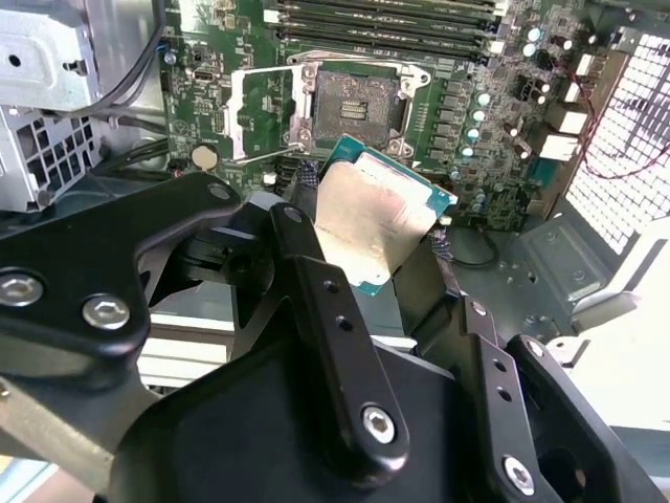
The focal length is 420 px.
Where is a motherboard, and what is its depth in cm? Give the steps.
Position in the image: (445, 84)
Edge pixels: (168, 115), (545, 115)
Span in the image = 545 - 168 = 377 px
True span ≈ 28.6 cm
Depth = focal length × true span / span in the image = 420 × 28.6 / 377 = 31.9 cm
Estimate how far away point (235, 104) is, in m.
0.259
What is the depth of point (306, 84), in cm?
29.7
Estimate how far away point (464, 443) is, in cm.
7.5
